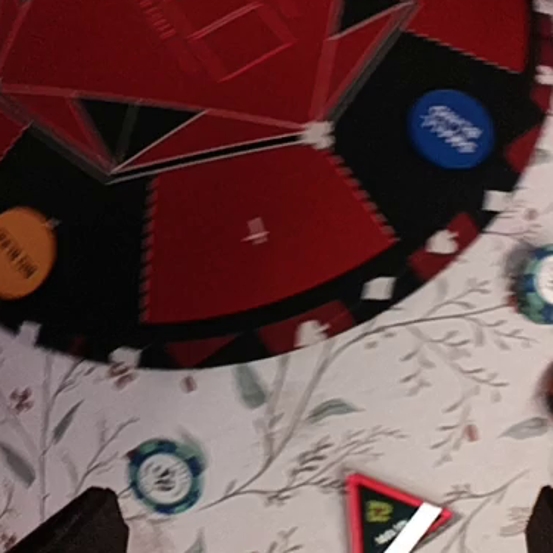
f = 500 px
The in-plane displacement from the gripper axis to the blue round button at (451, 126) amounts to 6.9 cm to the right and 4.3 cm up.
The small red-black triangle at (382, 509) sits 16.2 cm from the gripper's fingertips.
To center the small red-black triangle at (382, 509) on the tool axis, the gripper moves 2.9 cm to the right and 12.7 cm down.
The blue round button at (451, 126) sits 22.7 cm from the gripper's fingertips.
